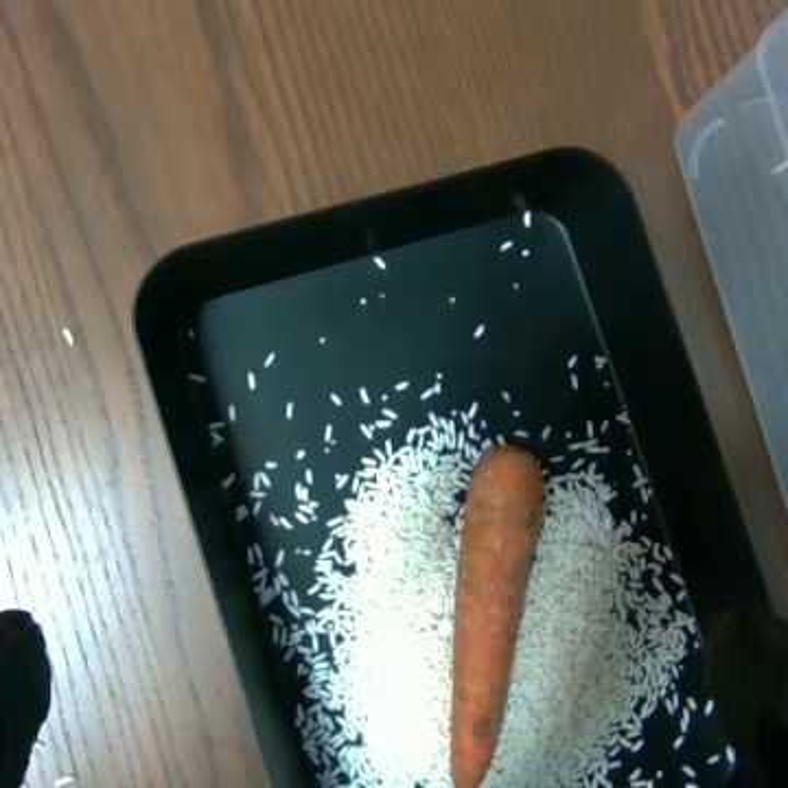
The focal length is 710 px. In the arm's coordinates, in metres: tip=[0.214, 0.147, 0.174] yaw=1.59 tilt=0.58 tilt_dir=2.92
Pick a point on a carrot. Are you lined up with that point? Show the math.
Carrot: pixel (506, 482)
Where the gripper would land: (296, 534)
Gap right in the picture ≈ 0.074 m
Gap up in the picture ≈ 0.021 m
Picture right, in the arm's axes = (cos(yaw), sin(yaw)) = (cos(1.59), sin(1.59)) = (-0.019, 1.000)
Picture up, in the arm's axes = (-sin(yaw), cos(yaw)) = (-1.000, -0.019)
Move = gap right × picture right + gap up × picture up = 0.074 × (-0.019, 1.000) + 0.021 × (-1.000, -0.019) = (-0.022, 0.074) m
Target = tip + move = (0.214, 0.147) + (-0.022, 0.074) = (0.192, 0.221) m
Length of the move = √((-0.022)² + 0.074²) = 0.077 m
Lined up (within 0.02 m)? 0.077 ≥ 0.02, so no
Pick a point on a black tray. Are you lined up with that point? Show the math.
Black tray: pixel (276, 285)
Where the gripper would land: (296, 534)
Gap right in the picture ≈ -0.010 m
Gap up in the picture ≈ 0.097 m
Picture right, in the arm's axes = (cos(yaw), sin(yaw)) = (cos(1.59), sin(1.59)) = (-0.019, 1.000)
Picture up, in the arm's axes = (-sin(yaw), cos(yaw)) = (-1.000, -0.019)
Move = gap right × picture right + gap up × picture up = -0.010 × (-0.019, 1.000) + 0.097 × (-1.000, -0.019) = (-0.097, -0.012) m
Target = tip + move = (0.214, 0.147) + (-0.097, -0.012) = (0.117, 0.135) m
Length of the move = √((-0.097)² + (-0.012)²) = 0.098 m
Lined up (within 0.02 m)? 0.098 ≥ 0.02, so no
